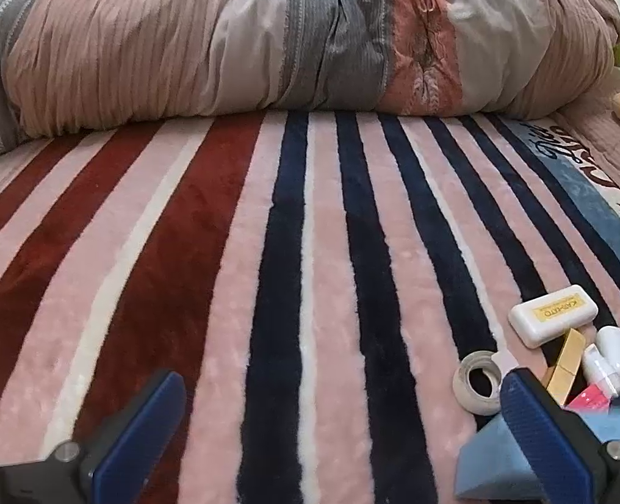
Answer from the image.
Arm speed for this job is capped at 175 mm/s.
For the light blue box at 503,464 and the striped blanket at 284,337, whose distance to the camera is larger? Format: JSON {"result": "striped blanket"}
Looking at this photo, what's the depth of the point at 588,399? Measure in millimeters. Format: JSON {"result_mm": 170}
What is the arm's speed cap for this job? 175 mm/s
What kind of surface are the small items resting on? They are on a soft, fuzzy blanket with coloured stripes.
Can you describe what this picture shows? A gripper's two blue fingers reach over a striped fuzzy blanket, with a few small items and a light blue container at the lower right and bunched-up bedding at the back.
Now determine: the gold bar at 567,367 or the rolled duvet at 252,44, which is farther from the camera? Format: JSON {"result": "rolled duvet"}
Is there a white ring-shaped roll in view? Yes, there is.
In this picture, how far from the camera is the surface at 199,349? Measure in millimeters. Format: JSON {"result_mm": 231}
